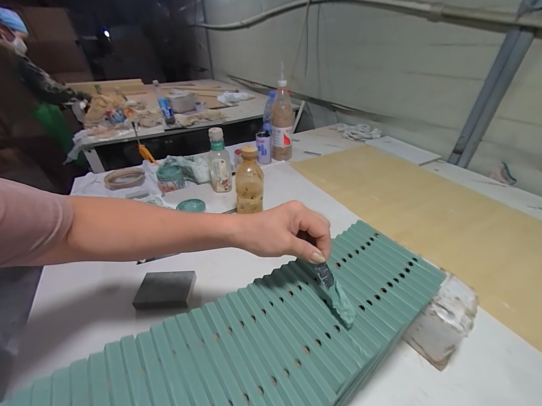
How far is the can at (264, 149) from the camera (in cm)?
96.0
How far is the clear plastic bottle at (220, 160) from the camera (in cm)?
72.7
